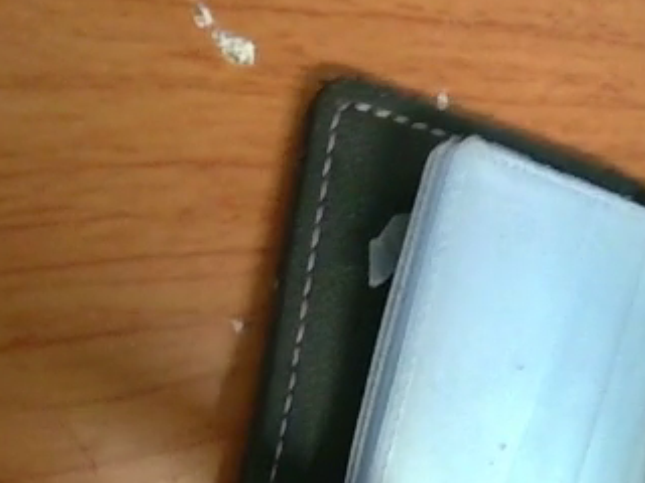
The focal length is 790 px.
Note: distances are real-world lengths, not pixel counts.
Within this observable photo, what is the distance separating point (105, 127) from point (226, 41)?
1.8 cm

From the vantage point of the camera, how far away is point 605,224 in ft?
0.377

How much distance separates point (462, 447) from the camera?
4.12 inches

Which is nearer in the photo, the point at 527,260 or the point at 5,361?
the point at 5,361

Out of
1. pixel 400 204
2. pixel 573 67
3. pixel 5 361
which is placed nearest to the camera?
pixel 5 361

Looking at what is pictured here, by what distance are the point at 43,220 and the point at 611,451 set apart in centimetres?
9.0

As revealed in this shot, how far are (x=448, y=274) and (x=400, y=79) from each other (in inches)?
1.09

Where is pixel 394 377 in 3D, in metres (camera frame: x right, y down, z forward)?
(0.009, 0.017, 0.098)

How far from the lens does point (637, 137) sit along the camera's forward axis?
13.5cm

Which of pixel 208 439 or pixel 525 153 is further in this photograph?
pixel 525 153

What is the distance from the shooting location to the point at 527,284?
0.353ft

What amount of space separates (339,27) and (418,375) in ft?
0.148

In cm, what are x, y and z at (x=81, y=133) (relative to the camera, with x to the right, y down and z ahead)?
(-2.7, -1.2, 8.7)

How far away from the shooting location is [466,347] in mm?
103

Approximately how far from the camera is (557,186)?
109 mm

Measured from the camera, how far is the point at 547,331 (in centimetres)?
11.1

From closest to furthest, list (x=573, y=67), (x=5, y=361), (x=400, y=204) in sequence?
(x=5, y=361)
(x=400, y=204)
(x=573, y=67)

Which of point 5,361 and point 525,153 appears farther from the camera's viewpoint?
point 525,153

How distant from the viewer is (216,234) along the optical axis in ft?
0.314

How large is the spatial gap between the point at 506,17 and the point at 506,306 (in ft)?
0.139

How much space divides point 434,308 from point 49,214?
48mm

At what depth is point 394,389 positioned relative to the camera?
98 mm

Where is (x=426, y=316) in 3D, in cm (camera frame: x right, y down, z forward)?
(1.3, 1.0, 9.9)
